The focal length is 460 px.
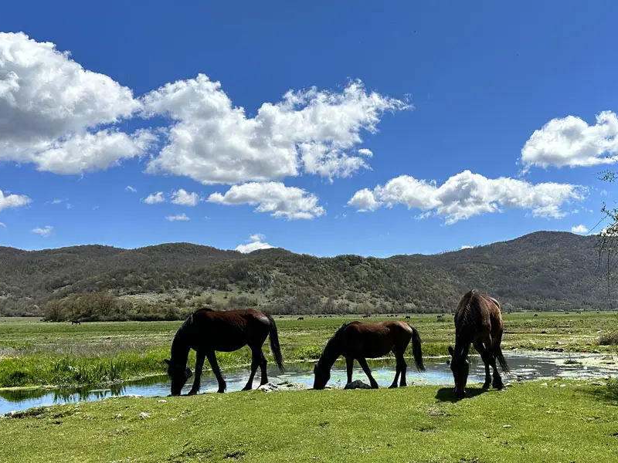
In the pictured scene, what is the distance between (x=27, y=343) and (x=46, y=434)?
30697 mm

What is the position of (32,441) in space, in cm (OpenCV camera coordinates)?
(-598, 454, 991)

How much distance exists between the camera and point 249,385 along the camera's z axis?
1487 centimetres

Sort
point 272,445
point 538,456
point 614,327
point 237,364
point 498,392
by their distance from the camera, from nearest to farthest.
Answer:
point 538,456, point 272,445, point 498,392, point 237,364, point 614,327

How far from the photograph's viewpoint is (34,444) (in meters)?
9.65

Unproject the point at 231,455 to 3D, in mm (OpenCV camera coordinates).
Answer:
(-1397, 4031, 8297)

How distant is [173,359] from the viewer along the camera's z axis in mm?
15184

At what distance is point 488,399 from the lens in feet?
36.1

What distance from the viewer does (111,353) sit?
28994mm

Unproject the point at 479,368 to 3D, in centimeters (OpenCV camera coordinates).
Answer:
(905, 731, 2489)

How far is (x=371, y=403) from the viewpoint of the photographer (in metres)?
11.1

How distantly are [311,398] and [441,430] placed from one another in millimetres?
3858

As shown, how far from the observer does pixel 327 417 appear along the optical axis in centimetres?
1001

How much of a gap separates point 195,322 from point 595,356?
24.6 meters

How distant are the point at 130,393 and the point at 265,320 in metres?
7.27

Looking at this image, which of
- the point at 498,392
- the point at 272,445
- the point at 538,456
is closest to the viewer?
the point at 538,456

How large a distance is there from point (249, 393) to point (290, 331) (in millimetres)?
42750

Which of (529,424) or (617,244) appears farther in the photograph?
(617,244)

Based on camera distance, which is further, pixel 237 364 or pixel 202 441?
pixel 237 364

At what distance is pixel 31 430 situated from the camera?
10824mm

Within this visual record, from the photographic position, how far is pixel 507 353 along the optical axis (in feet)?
107

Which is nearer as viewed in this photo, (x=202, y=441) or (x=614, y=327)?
(x=202, y=441)

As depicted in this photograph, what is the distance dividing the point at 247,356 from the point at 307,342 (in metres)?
9.65
